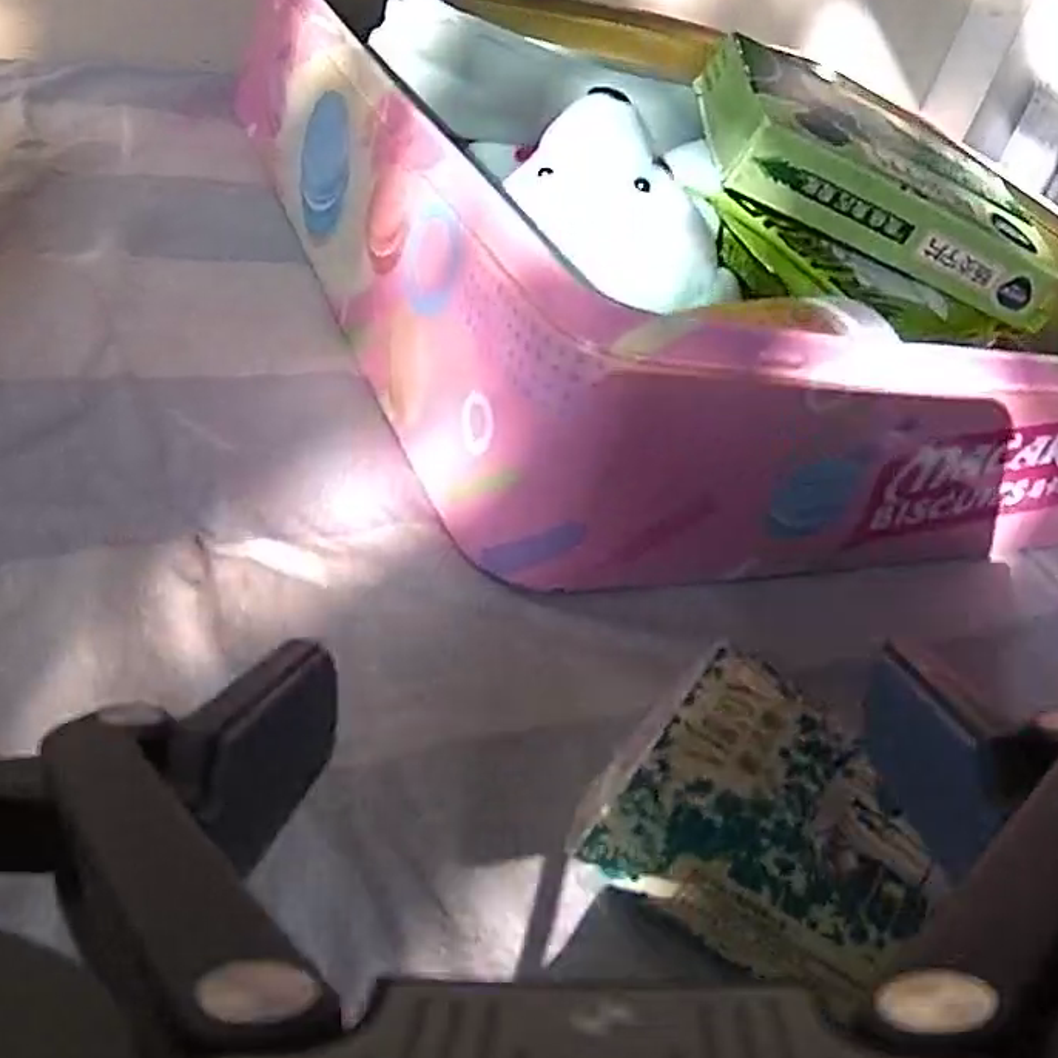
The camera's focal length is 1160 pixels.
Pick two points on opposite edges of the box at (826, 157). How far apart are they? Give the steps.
Physical span ≈ 13.6 cm
Endpoints: (699, 99), (1056, 263)
Apparent span = √((1056 − 699)² + (263 − 99)²) = 393 px
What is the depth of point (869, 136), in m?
0.372
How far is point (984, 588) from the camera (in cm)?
31.9
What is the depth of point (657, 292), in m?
0.308
